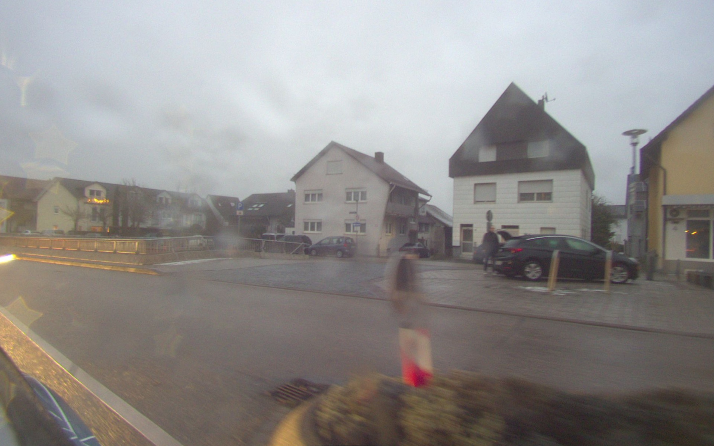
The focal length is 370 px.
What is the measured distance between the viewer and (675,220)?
798 inches

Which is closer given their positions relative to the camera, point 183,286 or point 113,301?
point 113,301

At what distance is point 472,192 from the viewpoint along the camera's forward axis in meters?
28.3

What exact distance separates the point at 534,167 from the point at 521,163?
0.94 metres

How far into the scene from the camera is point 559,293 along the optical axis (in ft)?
28.0

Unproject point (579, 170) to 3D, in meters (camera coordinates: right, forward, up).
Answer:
(14.90, 24.22, 3.26)

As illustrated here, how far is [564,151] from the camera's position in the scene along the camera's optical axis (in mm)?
24613

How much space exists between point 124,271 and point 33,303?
20.6ft

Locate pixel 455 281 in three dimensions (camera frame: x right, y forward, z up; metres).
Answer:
(2.88, 10.26, -1.62)

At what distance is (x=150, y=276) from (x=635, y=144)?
17676 millimetres

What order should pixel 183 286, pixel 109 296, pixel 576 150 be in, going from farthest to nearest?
pixel 576 150, pixel 183 286, pixel 109 296

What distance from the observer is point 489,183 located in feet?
90.9

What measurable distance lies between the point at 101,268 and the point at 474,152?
24.7 m

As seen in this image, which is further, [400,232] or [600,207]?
[600,207]

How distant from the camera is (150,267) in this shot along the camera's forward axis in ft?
45.5

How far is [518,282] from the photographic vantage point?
10169 millimetres

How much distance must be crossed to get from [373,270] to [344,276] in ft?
7.27

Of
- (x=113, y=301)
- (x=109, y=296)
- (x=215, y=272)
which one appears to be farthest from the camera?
(x=215, y=272)

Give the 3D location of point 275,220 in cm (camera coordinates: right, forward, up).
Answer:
(-1062, 5192, 23)

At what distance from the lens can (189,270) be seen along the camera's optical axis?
13432 millimetres

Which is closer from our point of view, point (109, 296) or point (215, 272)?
point (109, 296)

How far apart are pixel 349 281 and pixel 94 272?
32.0 feet

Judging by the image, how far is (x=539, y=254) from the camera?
36.9 feet
